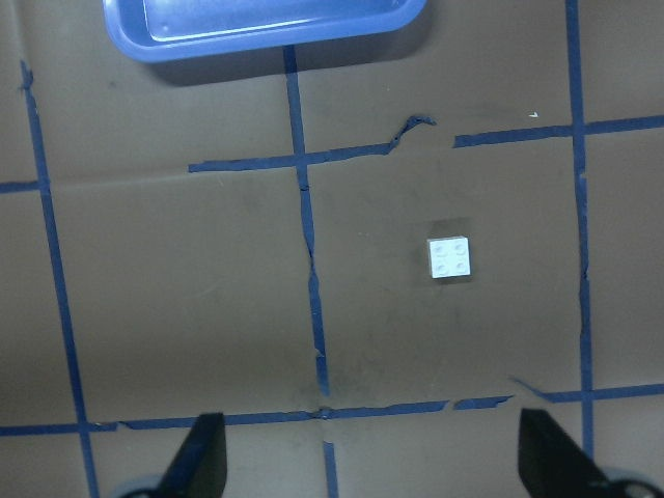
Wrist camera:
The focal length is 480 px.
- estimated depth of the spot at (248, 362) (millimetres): 451
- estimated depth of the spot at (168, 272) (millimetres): 446
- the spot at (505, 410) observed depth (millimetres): 441
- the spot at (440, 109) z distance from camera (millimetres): 413
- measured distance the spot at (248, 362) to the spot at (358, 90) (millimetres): 265
